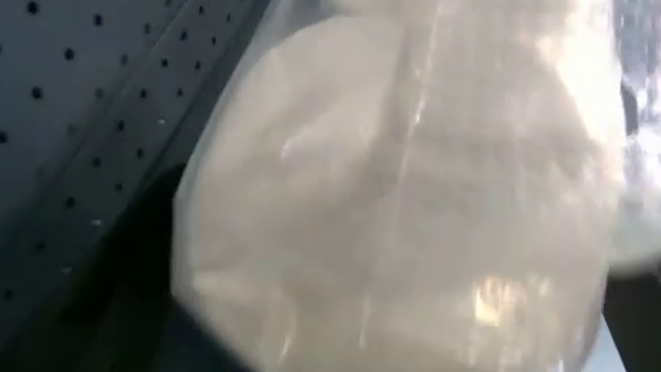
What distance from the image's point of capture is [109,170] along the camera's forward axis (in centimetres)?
25.7

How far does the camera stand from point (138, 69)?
0.852 feet

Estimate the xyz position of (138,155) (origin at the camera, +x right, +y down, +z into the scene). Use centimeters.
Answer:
(-11.0, -1.7, 27.4)

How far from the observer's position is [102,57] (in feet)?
0.78

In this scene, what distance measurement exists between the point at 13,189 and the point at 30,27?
0.07m

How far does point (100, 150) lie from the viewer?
25.0cm

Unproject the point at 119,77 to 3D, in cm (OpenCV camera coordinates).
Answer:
(-10.9, -5.6, 25.0)

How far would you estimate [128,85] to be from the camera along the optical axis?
0.840 ft

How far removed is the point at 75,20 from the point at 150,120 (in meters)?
0.07

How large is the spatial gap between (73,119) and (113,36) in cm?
4.7

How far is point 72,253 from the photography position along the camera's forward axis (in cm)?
24.5

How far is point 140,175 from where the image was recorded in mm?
278

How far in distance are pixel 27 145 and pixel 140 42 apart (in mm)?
81

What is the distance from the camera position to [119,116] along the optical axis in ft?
0.84
